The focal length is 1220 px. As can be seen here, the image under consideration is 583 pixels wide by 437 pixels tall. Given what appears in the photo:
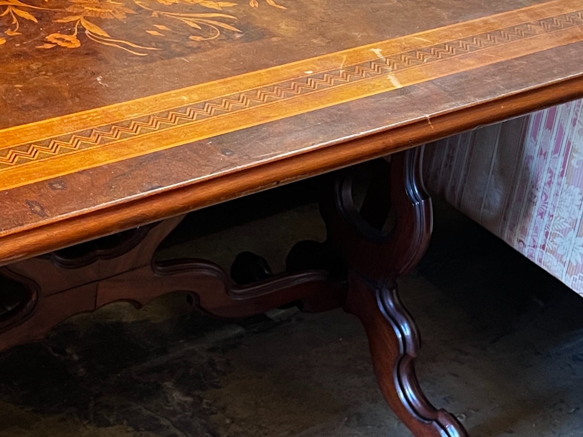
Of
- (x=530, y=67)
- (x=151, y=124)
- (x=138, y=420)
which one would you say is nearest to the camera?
(x=151, y=124)

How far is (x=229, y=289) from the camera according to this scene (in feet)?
6.37

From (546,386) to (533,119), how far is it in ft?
1.72

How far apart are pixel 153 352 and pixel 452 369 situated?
548 millimetres

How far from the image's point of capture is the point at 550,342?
237 centimetres

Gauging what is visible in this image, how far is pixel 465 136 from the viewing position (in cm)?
214

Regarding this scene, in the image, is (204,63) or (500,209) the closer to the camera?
(204,63)

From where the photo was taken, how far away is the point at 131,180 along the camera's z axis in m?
1.13

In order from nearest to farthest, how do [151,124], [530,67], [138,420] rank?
1. [151,124]
2. [530,67]
3. [138,420]

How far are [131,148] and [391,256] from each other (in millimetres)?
913

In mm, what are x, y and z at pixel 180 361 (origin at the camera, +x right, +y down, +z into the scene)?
(-196, 254, 2144)

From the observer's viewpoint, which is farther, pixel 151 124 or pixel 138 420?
pixel 138 420

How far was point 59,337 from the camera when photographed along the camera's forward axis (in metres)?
2.15

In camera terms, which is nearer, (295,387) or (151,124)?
(151,124)

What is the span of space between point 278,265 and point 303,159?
1.23 m

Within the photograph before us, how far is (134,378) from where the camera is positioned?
6.84ft

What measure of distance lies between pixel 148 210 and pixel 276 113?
0.22 metres

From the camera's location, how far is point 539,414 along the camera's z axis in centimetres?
218

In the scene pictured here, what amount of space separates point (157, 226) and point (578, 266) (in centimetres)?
73

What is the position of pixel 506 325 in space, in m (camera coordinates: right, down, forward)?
(0.41, 0.21, 2.40)

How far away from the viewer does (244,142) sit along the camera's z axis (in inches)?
48.0

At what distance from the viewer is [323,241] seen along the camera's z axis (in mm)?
2396

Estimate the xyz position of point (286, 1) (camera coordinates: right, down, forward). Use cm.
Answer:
(-1, -27, 153)
